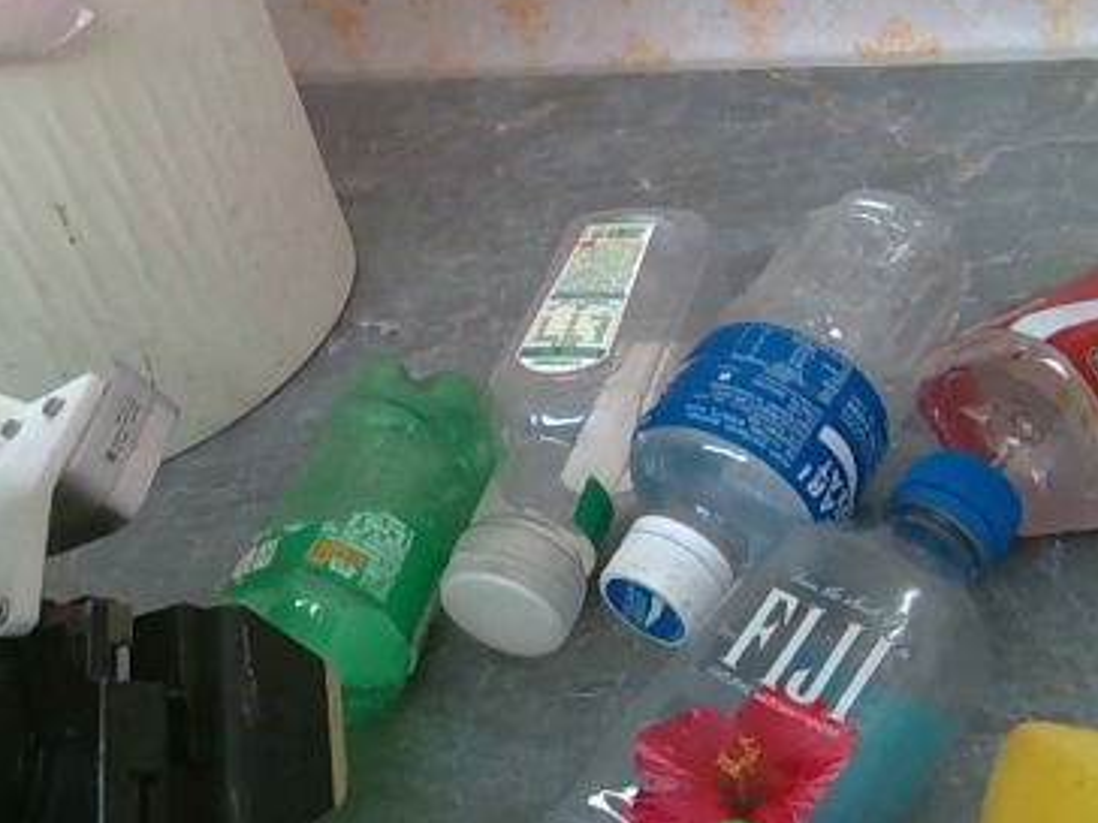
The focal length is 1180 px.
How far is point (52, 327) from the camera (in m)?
0.454
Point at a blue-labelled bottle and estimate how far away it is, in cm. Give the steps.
Location: (764, 438)
Endpoints: (692, 354), (866, 479)
Apparent span = sqrt((866 - 692)^2 + (479 - 354)^2) = 214 px
True span: about 5.9 cm
Depth = focal length * true span / apparent span = 1180 * 5.9 / 214 = 32.5 cm
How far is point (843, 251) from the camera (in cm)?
36.0
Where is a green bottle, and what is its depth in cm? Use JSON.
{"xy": [342, 565], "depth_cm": 33.9}
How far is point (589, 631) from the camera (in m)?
0.360
